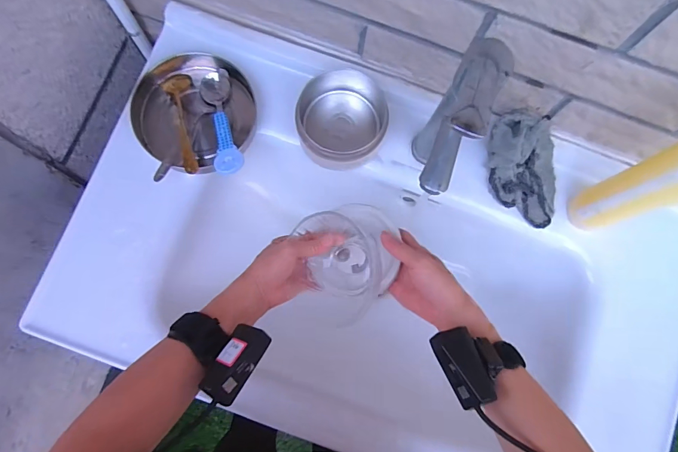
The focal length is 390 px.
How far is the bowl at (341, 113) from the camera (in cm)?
49.8
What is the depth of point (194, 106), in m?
0.504
